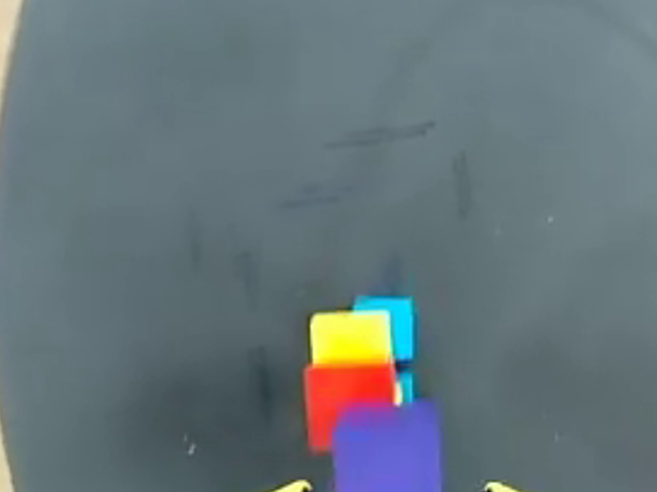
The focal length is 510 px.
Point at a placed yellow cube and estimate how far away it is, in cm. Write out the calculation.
Pixel: (347, 335)
Edge pixels: (309, 338), (391, 338)
Apparent size = 391 - 309 = 82 px
True size ≈ 3.3 cm
Depth = focal length * true size / apparent size = 510 * 3.3 / 82 = 20.5 cm
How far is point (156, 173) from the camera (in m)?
0.29
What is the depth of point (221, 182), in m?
0.29
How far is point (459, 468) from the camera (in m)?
0.29
